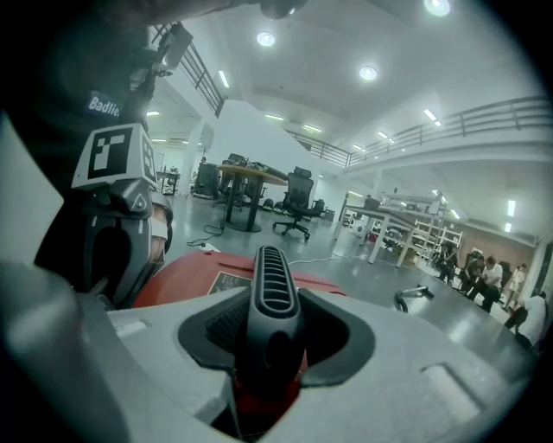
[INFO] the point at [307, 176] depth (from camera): 7.4 ft
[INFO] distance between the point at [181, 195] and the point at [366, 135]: 26.0 ft
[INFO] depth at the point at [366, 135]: 15.8 ft
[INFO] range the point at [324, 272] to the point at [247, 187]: 11.1 ft
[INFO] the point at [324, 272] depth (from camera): 3.3 ft
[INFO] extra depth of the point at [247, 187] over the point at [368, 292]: 9.9 ft
